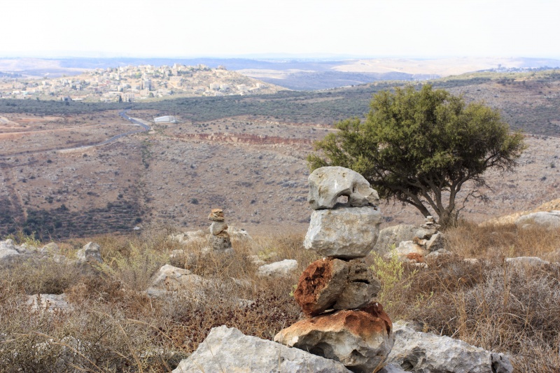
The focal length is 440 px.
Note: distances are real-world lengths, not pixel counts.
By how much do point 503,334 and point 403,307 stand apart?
3.40 ft

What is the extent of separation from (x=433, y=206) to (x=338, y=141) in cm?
381

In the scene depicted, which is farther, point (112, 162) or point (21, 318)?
point (112, 162)

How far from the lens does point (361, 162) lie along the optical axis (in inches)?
531

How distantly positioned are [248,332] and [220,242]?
18.1ft

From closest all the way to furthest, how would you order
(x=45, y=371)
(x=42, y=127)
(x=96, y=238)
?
(x=45, y=371), (x=96, y=238), (x=42, y=127)

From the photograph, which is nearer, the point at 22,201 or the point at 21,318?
the point at 21,318

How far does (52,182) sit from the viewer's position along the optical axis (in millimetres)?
35594

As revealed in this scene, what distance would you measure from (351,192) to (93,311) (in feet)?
8.83

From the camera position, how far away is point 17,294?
18.2 feet

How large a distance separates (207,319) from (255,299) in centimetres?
133

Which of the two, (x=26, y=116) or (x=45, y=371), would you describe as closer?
(x=45, y=371)

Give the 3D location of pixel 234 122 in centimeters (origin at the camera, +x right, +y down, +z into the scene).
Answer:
(-630, -884, 5994)

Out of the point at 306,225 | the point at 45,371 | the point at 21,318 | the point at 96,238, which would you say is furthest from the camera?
the point at 306,225

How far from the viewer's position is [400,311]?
492 cm

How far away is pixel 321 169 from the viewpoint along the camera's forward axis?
354cm

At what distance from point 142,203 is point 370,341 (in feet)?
105

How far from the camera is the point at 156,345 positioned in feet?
12.4

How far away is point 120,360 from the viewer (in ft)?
11.6

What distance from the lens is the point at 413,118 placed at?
1370 centimetres

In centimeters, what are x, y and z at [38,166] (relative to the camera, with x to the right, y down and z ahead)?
(-2137, -179, 3856)

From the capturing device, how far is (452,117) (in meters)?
13.3

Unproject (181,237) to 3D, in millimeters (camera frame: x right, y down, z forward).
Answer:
(-2797, 1453, 12414)
